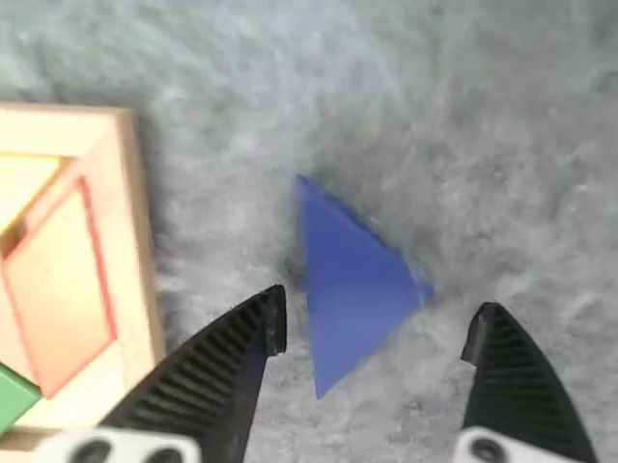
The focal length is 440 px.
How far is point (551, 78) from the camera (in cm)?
10.2
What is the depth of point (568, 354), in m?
0.136
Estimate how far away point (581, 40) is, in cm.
9.8
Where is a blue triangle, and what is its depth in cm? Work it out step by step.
Pixel: (363, 291)
Opposite edges: (306, 287), (422, 277)
Span in the image = sqrt((422 - 306)**2 + (287 - 277)**2) = 116 px
Physical span ~ 3.0 cm
Distance from the camera = focal length * physical span / span in the image = 440 * 3.0 / 116 = 11.4 cm
